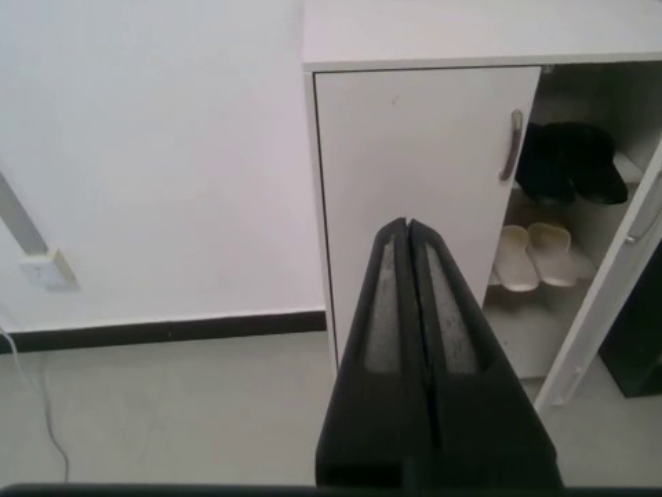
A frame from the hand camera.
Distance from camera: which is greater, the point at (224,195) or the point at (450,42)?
the point at (224,195)
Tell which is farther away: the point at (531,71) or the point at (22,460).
the point at (22,460)
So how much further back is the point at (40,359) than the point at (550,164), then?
approximately 0.470 m
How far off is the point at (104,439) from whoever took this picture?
approximately 0.973 m
